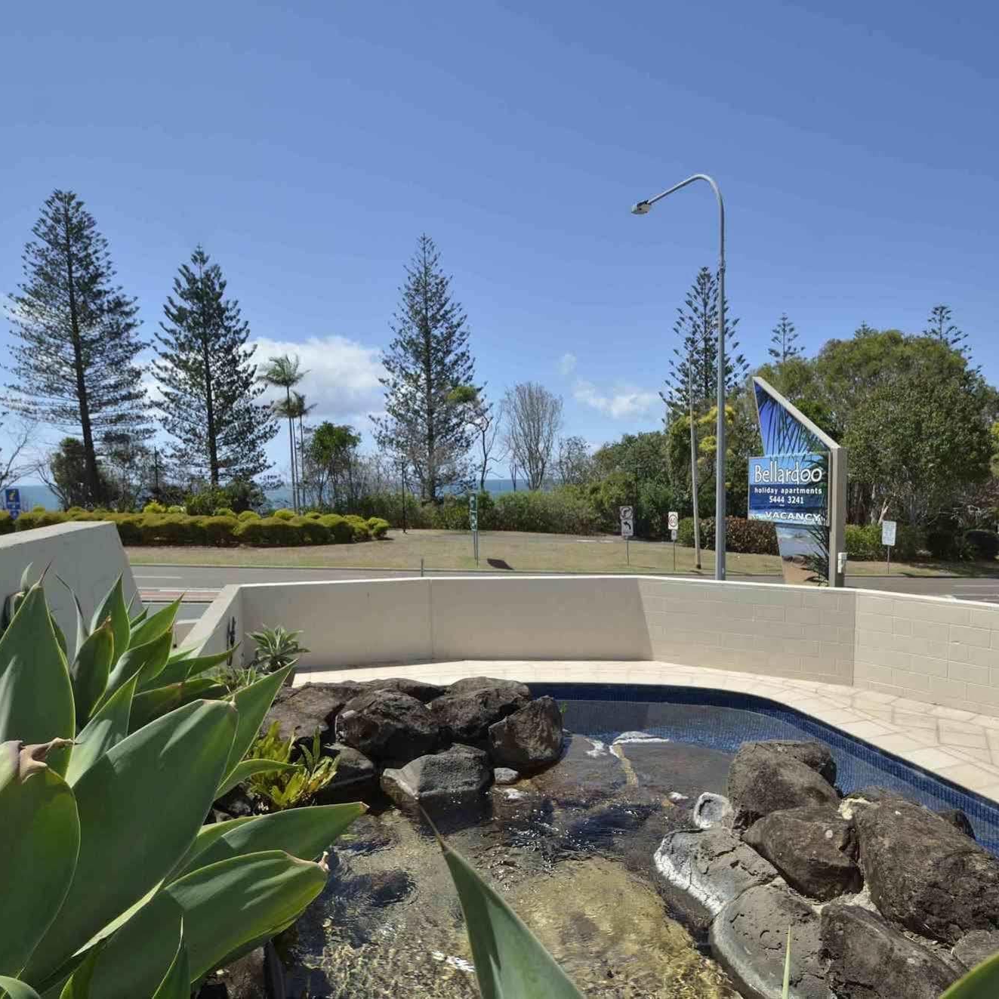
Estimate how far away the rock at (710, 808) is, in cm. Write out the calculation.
Opposite edges: (691, 812), (735, 812)
Actual size ≈ 32.2 cm
Size in pixels = 735 - 691 = 44 px
Focal length ≈ 750 px
Distance = focal length × actual size / size in pixels = 750 × 32.2 / 44 = 548.9 cm
